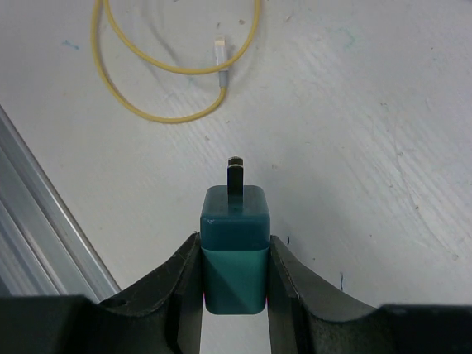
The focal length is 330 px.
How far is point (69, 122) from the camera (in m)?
0.247
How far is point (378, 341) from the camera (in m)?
0.032
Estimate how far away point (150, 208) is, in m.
0.233
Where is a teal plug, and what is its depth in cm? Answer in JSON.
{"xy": [235, 215], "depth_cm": 11.8}
